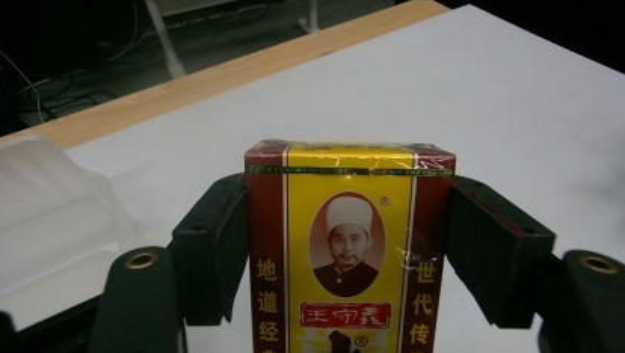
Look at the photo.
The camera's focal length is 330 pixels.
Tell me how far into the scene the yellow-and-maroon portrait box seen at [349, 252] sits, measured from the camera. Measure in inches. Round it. About 4 in
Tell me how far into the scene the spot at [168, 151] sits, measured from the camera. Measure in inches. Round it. About 13 in
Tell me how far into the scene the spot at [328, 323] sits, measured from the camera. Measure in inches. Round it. About 4 in
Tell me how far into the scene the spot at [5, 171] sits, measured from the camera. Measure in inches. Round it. About 8 in
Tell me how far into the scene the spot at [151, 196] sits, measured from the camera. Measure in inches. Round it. About 12 in
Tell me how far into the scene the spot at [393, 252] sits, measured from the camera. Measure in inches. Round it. About 4 in
